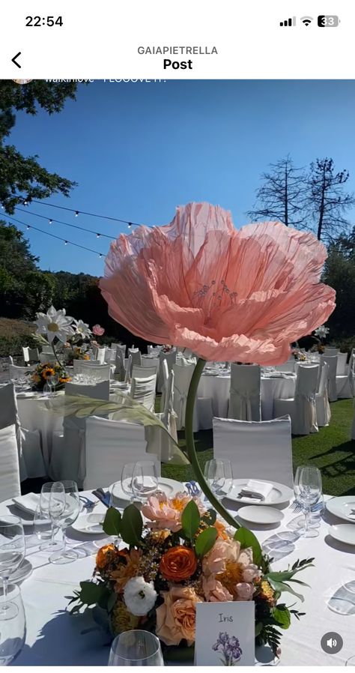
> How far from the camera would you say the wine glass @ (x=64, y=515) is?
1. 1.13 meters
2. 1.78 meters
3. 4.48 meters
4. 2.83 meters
2
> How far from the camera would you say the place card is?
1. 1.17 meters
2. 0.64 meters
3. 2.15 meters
1
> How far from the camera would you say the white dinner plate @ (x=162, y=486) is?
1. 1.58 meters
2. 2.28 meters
2
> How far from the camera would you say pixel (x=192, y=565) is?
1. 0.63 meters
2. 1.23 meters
2
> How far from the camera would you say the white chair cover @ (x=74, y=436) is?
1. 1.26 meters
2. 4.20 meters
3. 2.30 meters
2
